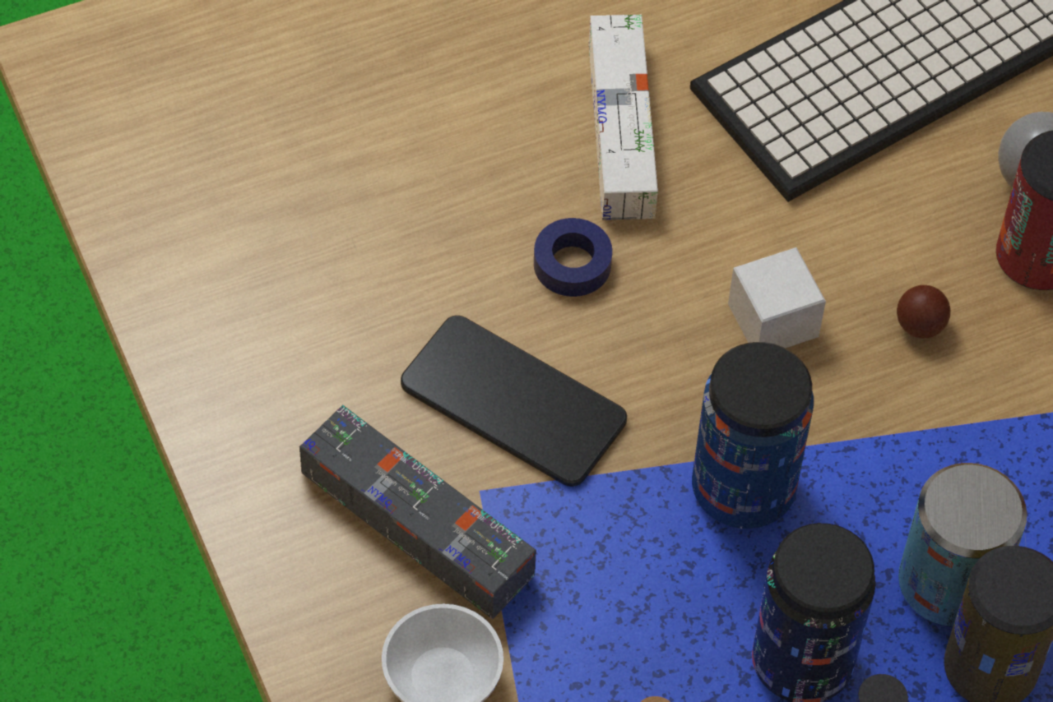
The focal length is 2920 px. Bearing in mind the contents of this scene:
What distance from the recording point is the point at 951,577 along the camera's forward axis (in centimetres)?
198.8

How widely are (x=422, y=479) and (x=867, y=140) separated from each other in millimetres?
467

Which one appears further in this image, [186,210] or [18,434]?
[18,434]

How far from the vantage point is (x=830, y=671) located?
1.971m

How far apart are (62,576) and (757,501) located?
1211 millimetres

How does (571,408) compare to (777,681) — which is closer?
(777,681)

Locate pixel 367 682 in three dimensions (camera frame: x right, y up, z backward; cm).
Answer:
(-11.0, -22.9, -201.7)

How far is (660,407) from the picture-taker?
2.142m

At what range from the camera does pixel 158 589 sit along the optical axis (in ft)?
10.028

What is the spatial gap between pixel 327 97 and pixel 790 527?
1.682 ft

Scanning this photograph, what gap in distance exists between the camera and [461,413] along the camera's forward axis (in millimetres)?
2125

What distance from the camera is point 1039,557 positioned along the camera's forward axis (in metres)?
1.942

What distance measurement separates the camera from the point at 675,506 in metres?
2.097

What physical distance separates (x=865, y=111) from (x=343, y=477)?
524 mm

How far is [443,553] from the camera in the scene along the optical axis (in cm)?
202.7

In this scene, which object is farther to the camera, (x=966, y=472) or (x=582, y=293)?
(x=582, y=293)

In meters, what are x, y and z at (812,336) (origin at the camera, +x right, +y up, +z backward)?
(0.213, 0.011, -2.171)

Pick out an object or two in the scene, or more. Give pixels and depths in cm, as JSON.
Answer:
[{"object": "phone", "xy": [514, 400], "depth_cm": 213.2}, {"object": "jar", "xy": [752, 435], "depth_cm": 197.8}]
